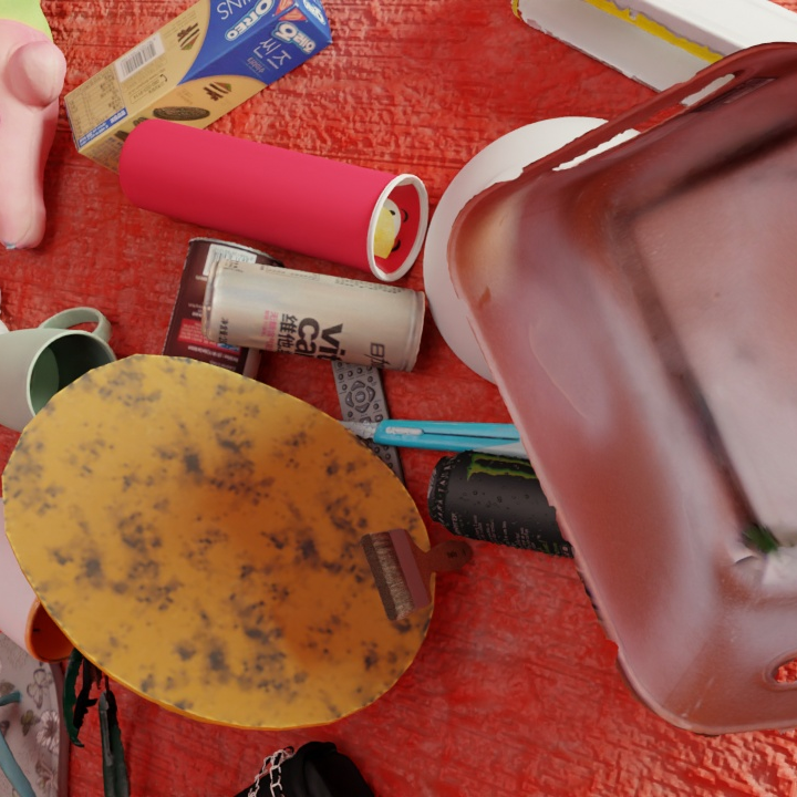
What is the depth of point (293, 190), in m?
0.67
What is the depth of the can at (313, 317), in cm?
64.5
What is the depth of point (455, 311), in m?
0.58
